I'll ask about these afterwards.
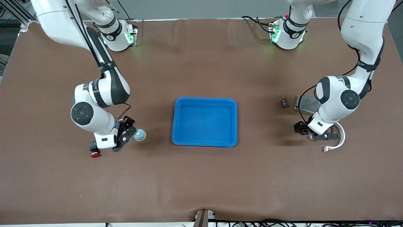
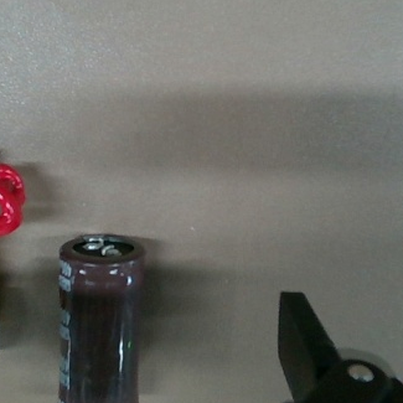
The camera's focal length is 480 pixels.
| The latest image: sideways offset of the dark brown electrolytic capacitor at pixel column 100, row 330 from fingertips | left: 1.2 centimetres |
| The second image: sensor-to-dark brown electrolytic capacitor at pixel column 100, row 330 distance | 15.5 centimetres |
